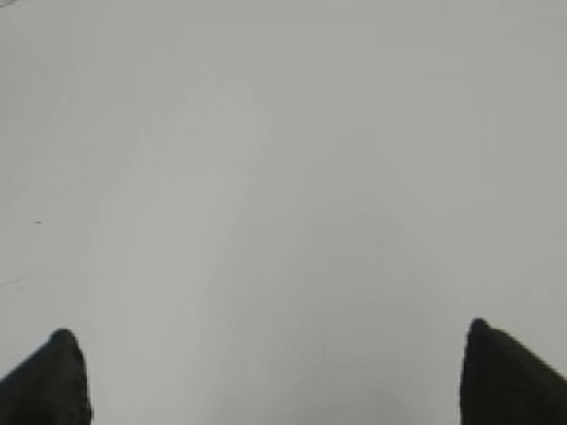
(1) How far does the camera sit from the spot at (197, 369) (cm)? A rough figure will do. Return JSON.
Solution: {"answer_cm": 35}
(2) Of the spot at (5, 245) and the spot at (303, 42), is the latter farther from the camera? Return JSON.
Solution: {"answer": true}
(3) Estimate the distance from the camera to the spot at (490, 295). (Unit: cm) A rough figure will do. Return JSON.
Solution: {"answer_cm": 38}
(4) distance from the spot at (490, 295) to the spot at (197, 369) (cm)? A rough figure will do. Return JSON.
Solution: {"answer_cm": 16}
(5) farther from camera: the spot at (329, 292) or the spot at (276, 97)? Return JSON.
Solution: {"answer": "spot at (276, 97)"}
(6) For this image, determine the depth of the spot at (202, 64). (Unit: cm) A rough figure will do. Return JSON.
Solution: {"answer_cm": 48}
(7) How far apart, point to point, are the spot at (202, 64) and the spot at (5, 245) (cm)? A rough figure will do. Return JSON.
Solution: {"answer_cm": 18}
